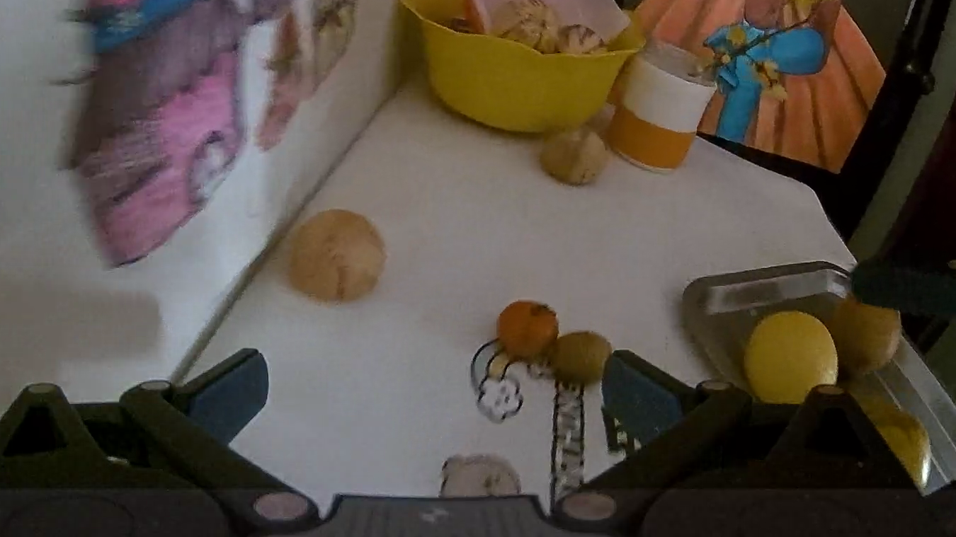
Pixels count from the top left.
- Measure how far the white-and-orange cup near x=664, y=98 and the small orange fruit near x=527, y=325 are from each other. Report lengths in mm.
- Somewhere around 274 mm.
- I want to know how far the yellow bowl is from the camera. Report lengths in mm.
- Close to 388 mm.
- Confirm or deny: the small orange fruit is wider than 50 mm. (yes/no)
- No.
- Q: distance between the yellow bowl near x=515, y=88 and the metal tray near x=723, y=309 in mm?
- Estimated: 220 mm.
